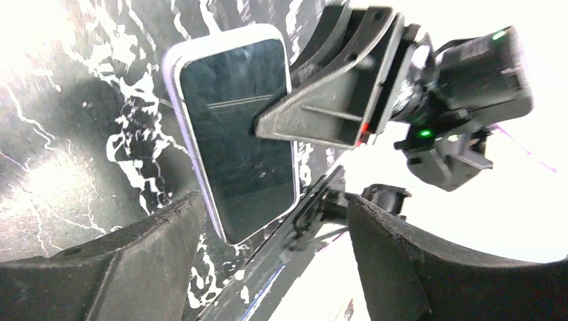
[INFO] jaw tip to the phone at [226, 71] distance: 74 mm
